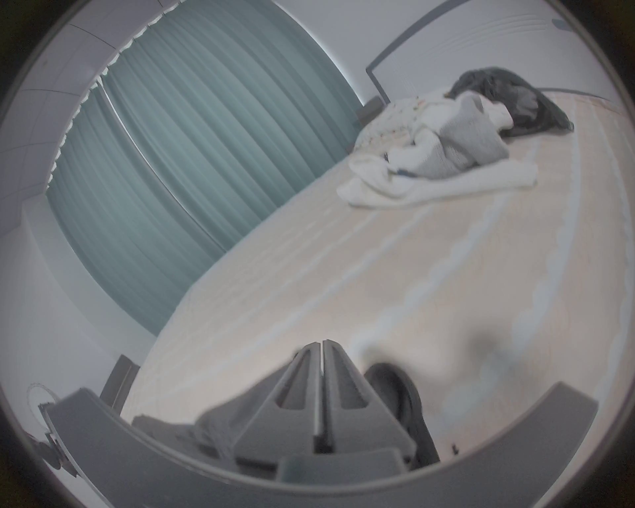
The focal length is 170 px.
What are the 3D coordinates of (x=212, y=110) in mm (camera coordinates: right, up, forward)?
(-792, 1088, 933)

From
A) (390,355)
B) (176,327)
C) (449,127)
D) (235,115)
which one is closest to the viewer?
(390,355)

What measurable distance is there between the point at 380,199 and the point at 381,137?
708 mm

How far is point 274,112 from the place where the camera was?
3.463 feet

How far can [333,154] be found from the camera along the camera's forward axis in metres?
1.295

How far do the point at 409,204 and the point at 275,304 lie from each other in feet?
0.781

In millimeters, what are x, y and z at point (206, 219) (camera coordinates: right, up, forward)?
(-913, 291, 1256)

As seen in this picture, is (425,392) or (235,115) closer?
(425,392)

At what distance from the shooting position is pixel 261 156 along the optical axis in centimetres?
117.5

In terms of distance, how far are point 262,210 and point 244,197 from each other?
0.579 feet

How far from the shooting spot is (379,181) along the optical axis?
0.758 ft

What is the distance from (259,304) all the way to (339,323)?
0.559 ft

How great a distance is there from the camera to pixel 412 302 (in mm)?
122

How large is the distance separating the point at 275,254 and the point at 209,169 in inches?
47.83

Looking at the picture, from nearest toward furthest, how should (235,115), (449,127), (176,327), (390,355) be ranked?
(390,355) → (449,127) → (176,327) → (235,115)

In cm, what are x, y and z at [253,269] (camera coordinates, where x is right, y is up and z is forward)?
(-16.6, -4.0, 43.0)

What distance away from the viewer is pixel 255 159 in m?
1.175

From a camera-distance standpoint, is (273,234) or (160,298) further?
(160,298)

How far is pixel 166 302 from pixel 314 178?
1957mm

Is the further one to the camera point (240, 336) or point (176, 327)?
point (176, 327)

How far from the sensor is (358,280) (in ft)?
0.583

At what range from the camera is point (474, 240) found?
0.390 feet

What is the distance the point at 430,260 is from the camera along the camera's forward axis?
0.138m
